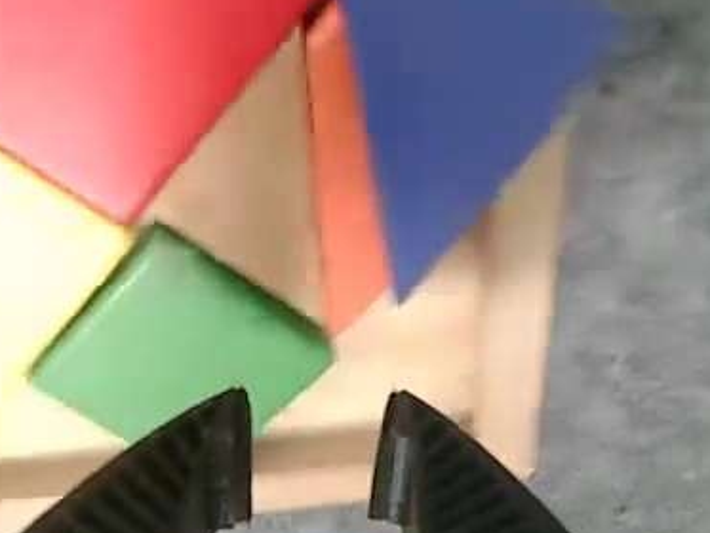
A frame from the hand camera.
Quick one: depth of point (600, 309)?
around 153 mm
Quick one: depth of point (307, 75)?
around 115 mm
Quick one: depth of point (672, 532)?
around 187 mm
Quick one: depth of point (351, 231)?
around 130 mm
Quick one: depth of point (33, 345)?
around 133 mm
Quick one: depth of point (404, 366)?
around 151 mm
